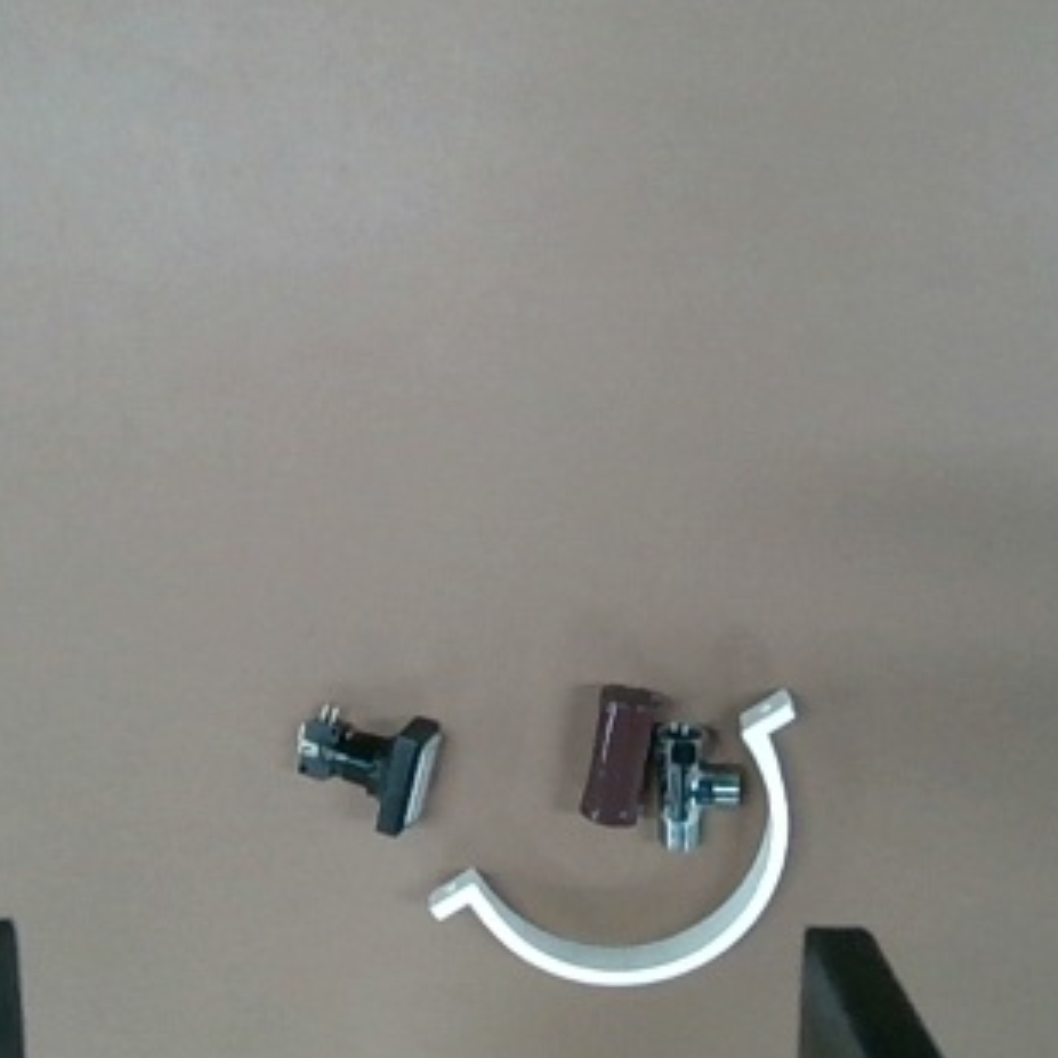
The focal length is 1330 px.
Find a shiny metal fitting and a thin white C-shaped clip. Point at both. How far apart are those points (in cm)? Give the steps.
Shiny metal fitting: at (683, 789), depth ≈ 62.0 cm
Thin white C-shaped clip: at (621, 960), depth ≈ 64.5 cm
Offset in the image plane ≈ 9.3 cm
Depth offset = 64.5 − 62.0 = 2.5 cm
Total distance = √(offset in the image plane² + depth offset²) = √(9.3² + 2.5²) = 9.6 cm
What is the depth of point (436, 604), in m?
0.634
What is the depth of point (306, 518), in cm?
63.2
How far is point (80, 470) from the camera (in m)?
0.636
